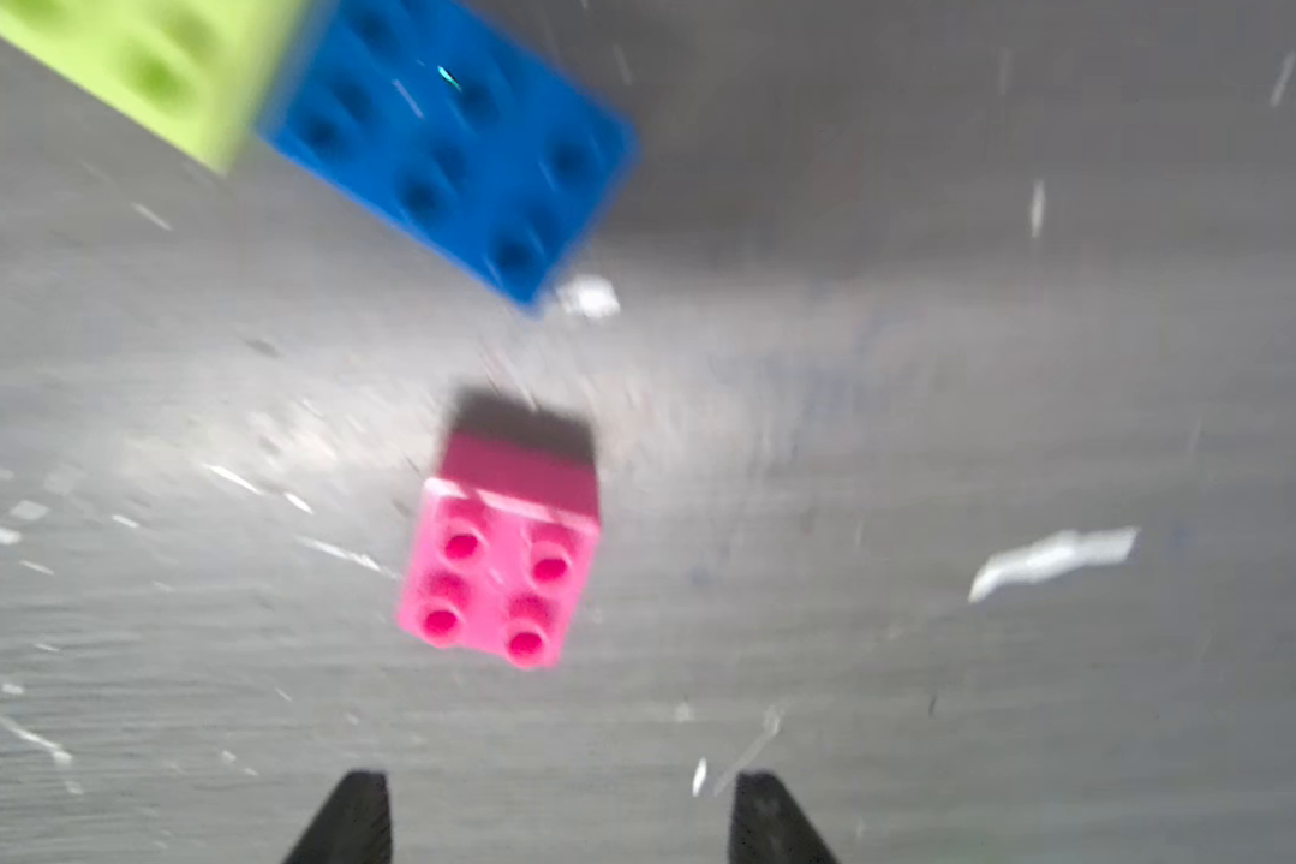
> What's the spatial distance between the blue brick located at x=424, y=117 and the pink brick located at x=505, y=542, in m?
0.070 m.
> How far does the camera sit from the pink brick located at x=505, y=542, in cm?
14.4 cm.
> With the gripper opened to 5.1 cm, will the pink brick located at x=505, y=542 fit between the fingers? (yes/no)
Yes.
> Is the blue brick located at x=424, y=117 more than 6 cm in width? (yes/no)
No.
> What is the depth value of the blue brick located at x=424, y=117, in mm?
116 mm.
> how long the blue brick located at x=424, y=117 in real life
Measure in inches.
1.8 in.
